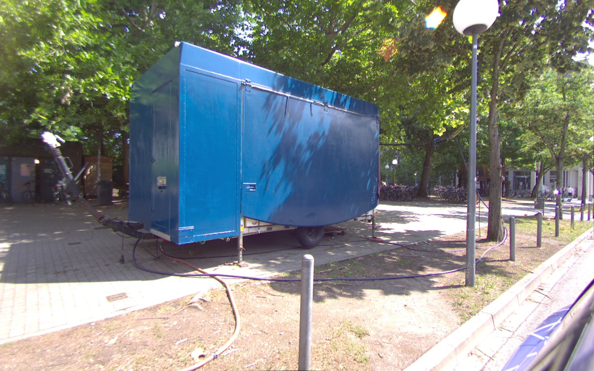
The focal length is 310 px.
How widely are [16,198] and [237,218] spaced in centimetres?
1645

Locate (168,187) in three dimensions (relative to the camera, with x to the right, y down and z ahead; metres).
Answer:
(-1.79, 0.08, 4.39)

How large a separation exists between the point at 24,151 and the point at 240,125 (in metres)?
15.5

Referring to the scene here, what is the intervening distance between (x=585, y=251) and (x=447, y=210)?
308 inches

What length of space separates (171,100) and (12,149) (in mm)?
16142

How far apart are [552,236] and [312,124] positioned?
7.95 m

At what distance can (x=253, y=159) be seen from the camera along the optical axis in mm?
4744

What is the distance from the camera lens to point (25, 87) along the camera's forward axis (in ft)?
20.0

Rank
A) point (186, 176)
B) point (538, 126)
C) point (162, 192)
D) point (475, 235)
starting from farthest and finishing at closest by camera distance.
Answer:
point (538, 126)
point (475, 235)
point (162, 192)
point (186, 176)

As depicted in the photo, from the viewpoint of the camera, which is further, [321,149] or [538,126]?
[538,126]

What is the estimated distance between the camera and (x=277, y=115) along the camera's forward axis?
5.02m

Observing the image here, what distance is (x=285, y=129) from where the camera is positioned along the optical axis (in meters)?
5.15

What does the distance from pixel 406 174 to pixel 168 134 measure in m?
67.2

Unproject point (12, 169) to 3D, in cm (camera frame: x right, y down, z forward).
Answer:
(-1367, -58, 1499)

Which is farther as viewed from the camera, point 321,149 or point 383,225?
point 383,225

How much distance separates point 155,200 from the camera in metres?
4.67

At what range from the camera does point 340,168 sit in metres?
6.10

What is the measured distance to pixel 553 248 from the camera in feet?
22.3

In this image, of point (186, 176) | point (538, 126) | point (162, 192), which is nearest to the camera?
point (186, 176)

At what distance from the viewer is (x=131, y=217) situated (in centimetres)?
577

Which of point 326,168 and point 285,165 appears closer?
point 285,165

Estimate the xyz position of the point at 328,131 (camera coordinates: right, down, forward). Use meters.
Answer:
(0.67, -0.92, 5.85)

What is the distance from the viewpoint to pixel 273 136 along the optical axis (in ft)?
16.3
